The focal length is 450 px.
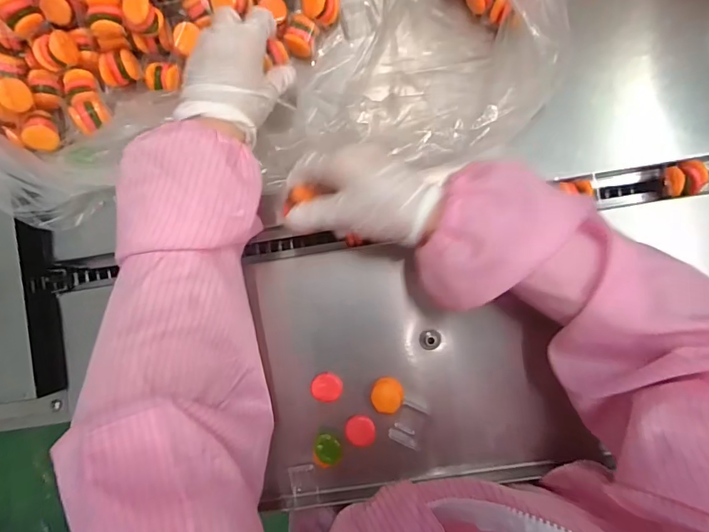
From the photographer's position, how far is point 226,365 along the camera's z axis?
13.41 inches

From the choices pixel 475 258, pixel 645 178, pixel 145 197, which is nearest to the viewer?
pixel 475 258

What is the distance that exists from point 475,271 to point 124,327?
9.29 inches

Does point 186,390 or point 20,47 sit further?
point 20,47

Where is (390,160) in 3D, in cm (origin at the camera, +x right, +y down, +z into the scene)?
(2.6, -7.6, 32.4)

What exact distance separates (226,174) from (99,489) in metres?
0.208

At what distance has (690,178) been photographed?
41.1 cm

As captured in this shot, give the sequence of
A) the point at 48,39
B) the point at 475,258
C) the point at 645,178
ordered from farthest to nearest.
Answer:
1. the point at 645,178
2. the point at 48,39
3. the point at 475,258

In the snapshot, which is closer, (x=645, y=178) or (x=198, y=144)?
(x=198, y=144)

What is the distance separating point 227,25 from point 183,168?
13.3 centimetres

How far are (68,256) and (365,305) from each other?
32.4 centimetres

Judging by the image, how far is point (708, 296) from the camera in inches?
12.38

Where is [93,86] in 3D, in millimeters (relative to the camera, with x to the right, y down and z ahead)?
(-255, -176, 437)

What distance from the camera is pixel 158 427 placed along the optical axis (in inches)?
10.86

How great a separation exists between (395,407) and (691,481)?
0.224m

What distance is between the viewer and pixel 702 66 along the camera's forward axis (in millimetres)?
574

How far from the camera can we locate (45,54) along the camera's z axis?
411 millimetres

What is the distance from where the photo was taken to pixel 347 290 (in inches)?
17.58

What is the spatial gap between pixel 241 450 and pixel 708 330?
0.325m

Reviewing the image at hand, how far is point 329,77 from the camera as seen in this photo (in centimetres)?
43.3

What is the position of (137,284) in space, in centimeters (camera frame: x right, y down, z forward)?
(-14.9, 1.3, 30.7)

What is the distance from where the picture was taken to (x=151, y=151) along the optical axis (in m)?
0.315

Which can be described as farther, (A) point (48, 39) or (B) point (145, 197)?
(A) point (48, 39)
